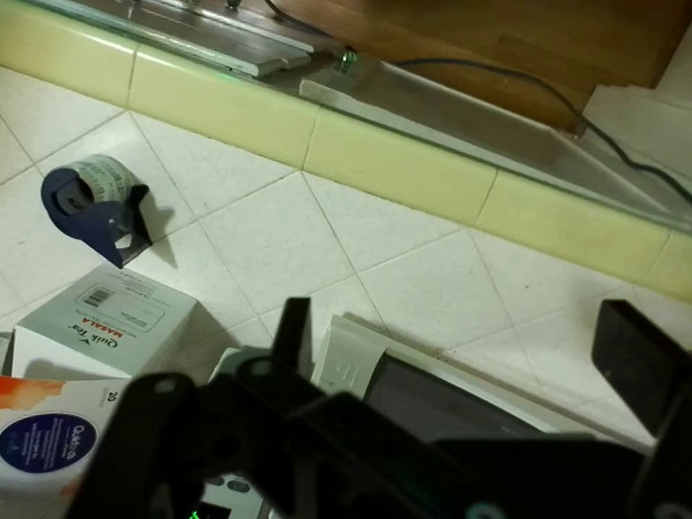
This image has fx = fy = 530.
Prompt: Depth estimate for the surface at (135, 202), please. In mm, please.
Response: Roughly 488 millimetres from the viewpoint.

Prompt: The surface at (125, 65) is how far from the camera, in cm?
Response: Looks like 44 centimetres.

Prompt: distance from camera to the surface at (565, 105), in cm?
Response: The surface at (565, 105) sits about 129 centimetres away.

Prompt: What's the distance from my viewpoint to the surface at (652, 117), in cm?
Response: About 101 centimetres.

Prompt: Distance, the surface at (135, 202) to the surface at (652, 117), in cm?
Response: Roughly 97 centimetres in a straight line.

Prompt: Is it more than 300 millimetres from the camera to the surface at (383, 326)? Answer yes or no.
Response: Yes.

